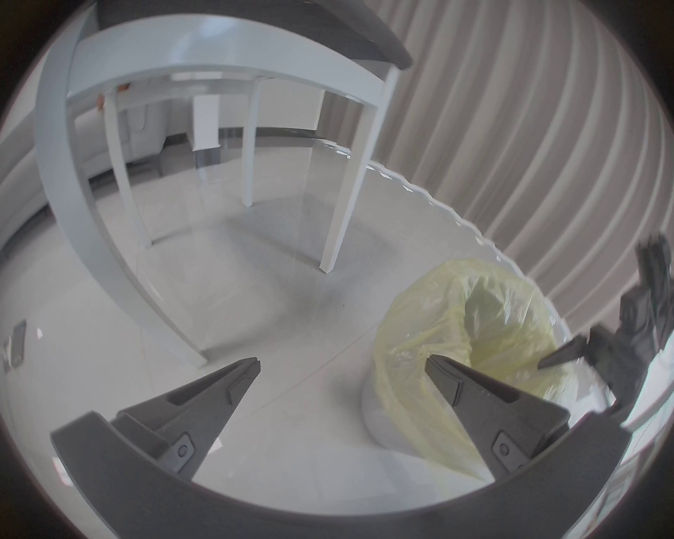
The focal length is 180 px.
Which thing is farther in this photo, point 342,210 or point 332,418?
point 342,210

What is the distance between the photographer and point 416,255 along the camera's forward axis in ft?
2.022

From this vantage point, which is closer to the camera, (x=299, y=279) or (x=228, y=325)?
(x=228, y=325)

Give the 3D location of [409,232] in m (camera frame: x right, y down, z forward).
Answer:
(0.304, -0.157, 0.718)

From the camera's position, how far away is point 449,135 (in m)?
0.884

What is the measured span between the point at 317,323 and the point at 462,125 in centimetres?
136.6

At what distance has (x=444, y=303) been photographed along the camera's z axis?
0.454 ft

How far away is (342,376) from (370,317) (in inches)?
5.75

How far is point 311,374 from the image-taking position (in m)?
0.290

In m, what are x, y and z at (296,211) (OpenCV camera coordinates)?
(-0.140, -0.206, 0.607)

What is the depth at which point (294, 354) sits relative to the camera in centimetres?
30.4

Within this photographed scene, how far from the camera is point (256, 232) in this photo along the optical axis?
0.489 meters

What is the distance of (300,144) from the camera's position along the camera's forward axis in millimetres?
1341

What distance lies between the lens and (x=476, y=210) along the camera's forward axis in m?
0.954

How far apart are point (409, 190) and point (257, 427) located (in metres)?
1.380

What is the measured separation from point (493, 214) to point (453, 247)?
18.96 inches

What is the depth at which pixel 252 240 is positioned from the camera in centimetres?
46.3

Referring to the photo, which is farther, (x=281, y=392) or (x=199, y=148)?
(x=199, y=148)

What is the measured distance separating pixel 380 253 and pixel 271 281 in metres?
0.339

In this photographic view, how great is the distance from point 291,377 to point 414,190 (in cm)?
134.2

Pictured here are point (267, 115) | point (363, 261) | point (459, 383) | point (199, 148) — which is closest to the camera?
point (459, 383)

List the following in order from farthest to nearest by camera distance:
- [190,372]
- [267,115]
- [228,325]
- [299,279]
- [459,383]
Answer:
[267,115] → [299,279] → [228,325] → [190,372] → [459,383]

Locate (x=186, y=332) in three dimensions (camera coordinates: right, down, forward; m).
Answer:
(-0.278, 0.116, 0.268)
